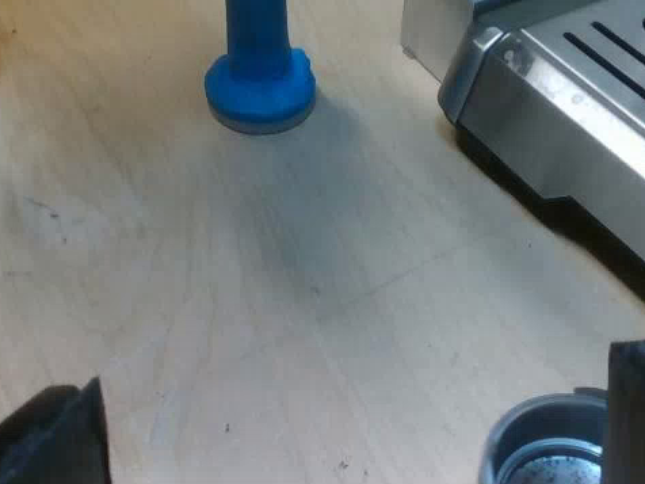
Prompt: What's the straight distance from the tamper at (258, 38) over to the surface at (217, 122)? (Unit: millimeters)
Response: Best guess: 47mm.

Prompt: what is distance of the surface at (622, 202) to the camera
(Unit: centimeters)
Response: Close to 29.6cm.

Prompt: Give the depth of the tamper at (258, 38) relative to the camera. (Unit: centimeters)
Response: Roughly 35.2cm from the viewpoint.

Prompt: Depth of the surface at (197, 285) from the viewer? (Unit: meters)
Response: That's 0.315m.

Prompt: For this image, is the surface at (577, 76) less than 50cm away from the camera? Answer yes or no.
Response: Yes

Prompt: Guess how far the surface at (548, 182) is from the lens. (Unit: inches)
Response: Looks like 12.7in.

